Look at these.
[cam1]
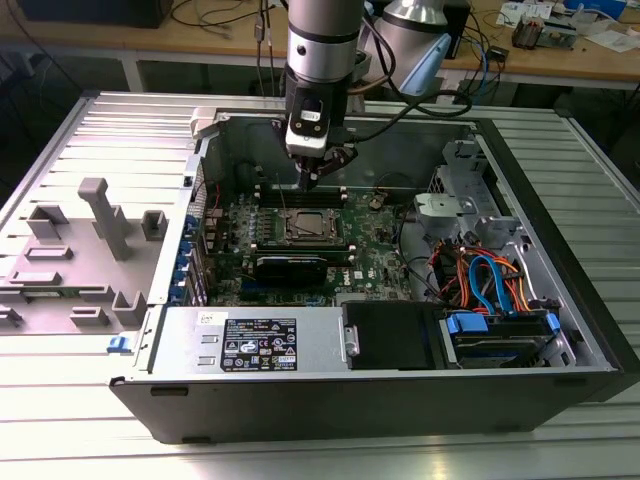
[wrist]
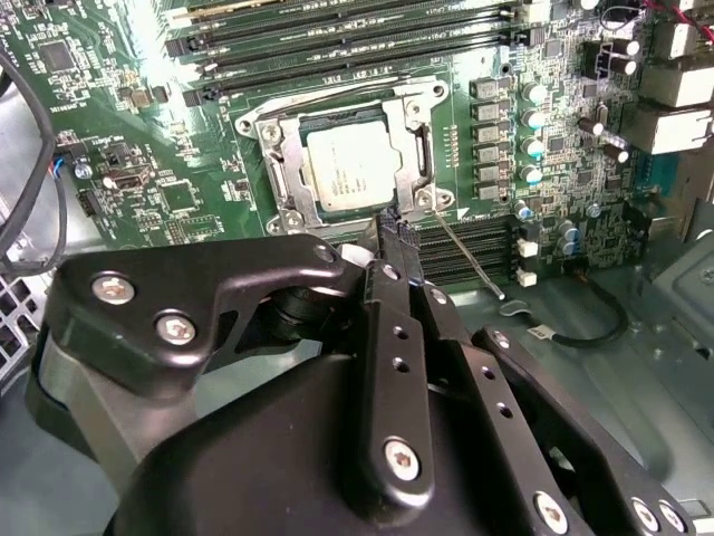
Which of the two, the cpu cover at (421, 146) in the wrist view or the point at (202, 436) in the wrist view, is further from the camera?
The cpu cover at (421, 146) in the wrist view.

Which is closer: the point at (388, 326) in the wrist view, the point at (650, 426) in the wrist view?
The point at (388, 326) in the wrist view.

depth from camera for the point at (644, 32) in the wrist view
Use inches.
7.8 inches.

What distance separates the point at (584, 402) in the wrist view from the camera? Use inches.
7.7 inches.

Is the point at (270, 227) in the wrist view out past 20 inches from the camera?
No.

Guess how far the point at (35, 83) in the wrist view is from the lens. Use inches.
7.9 inches.

